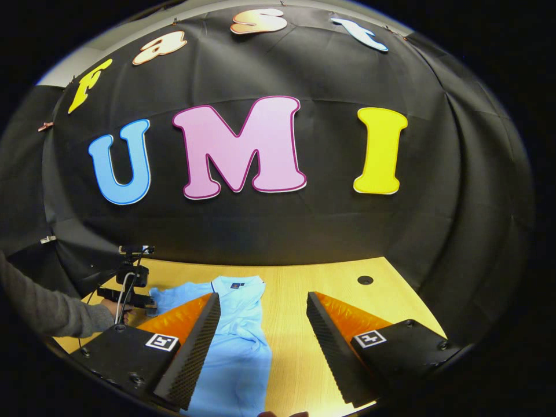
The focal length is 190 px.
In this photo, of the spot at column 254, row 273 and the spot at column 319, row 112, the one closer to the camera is the spot at column 319, row 112.
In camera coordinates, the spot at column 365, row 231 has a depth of 23 inches.
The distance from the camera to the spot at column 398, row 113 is 16 inches.
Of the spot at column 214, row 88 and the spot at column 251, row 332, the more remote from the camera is the spot at column 214, row 88.
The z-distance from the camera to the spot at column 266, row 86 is 16 inches.
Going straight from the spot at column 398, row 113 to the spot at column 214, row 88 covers 22 inches.
